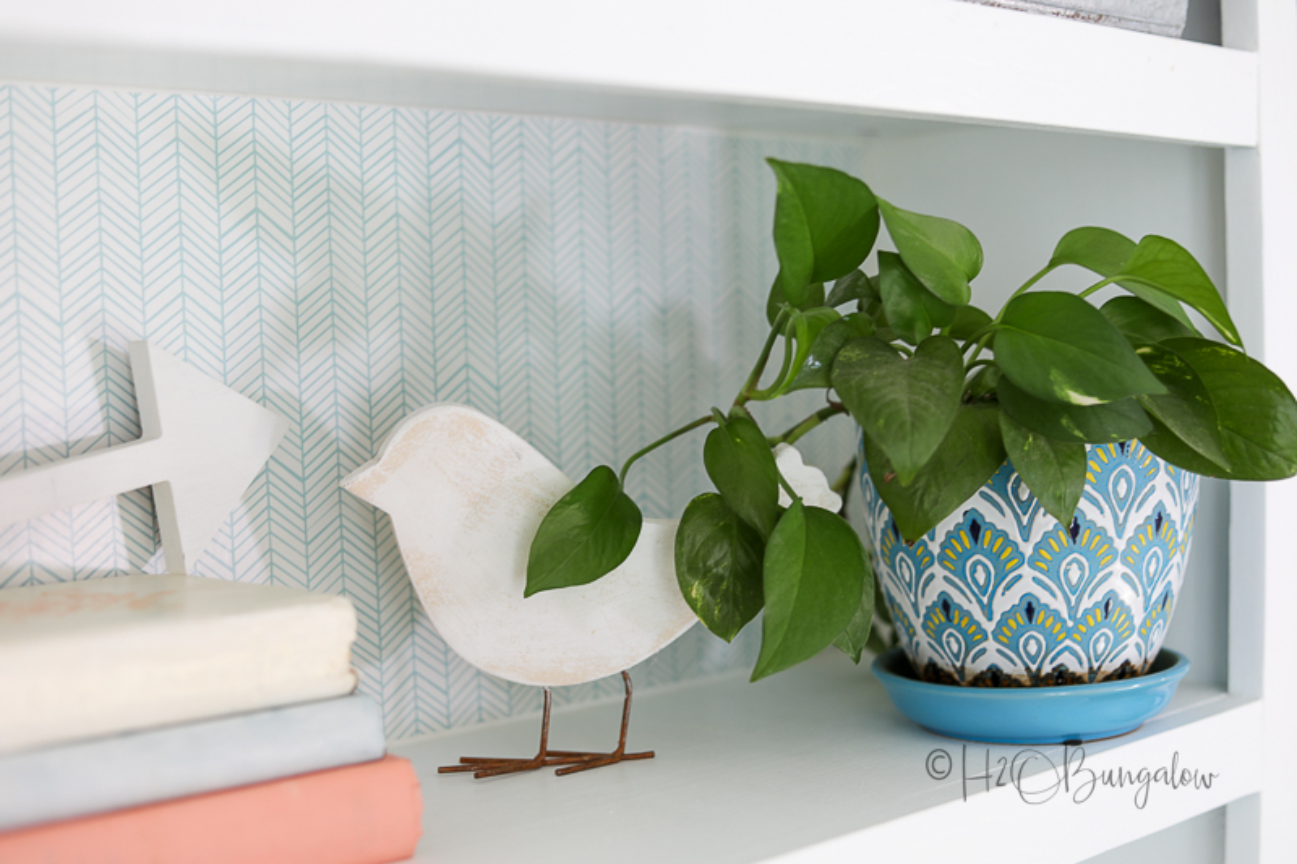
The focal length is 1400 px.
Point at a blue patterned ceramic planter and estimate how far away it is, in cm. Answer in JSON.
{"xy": [1040, 574], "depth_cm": 63.6}
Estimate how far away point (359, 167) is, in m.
0.68
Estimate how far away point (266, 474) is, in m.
0.66
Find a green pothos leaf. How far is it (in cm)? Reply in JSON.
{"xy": [808, 585], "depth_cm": 56.8}
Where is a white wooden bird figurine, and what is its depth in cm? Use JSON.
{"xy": [483, 564], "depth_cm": 61.1}
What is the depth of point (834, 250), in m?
0.58
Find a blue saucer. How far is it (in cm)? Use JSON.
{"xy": [1030, 704], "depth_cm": 64.3}
